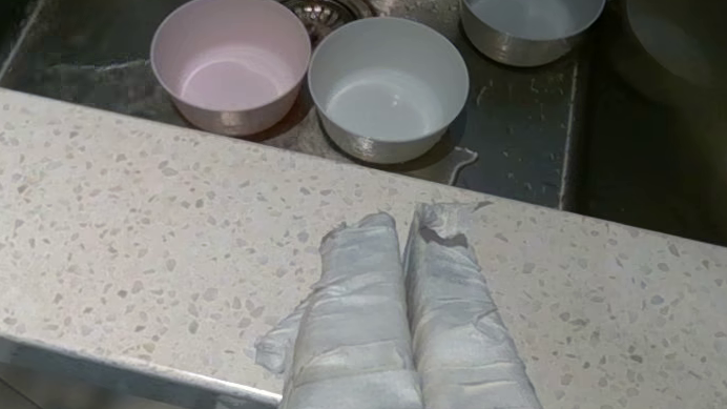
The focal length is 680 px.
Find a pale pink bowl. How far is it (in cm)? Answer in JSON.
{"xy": [229, 41], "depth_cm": 56.7}
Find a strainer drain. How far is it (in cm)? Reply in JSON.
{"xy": [327, 4], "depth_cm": 60.5}
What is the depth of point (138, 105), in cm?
55.8
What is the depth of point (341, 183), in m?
0.26
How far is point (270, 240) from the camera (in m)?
0.25
